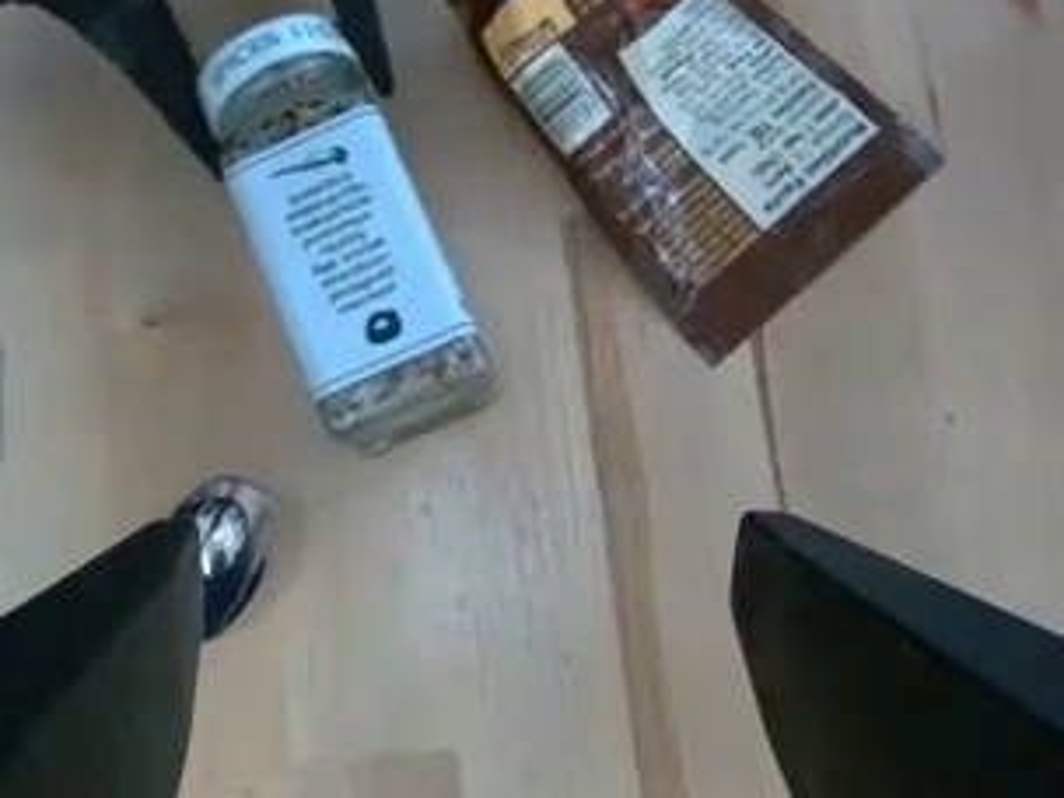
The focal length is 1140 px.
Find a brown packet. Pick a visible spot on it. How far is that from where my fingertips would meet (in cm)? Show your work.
Where the fingertips would meet: pixel (496, 577), depth ~ 10.9 cm
Brown packet: pixel (736, 159), depth ~ 29.8 cm
Forward = object depth - fingertip depth = 29.8 - 10.9 = 18.9 cm
Right of the fingertips ~ 8.1 cm
Down from the fingertips ~ -7.7 cm
Total distance = sqrt(forward**2 + right**2 + down**2) = sqrt(18.9**2 + 8.1**2 + (-7.7)**2) = 22.0 cm
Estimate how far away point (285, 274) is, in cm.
27.7
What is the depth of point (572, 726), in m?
0.283
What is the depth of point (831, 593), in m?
0.088
